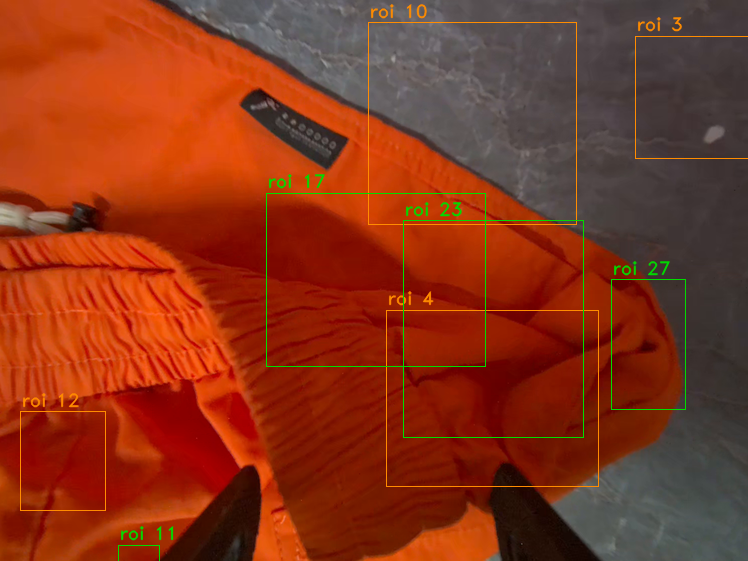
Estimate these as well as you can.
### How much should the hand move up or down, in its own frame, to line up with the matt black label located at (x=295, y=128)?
Up 8.2 cm.

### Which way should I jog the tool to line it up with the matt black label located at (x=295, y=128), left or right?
Left.

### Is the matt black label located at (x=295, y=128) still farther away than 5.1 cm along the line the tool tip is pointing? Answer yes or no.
Yes.

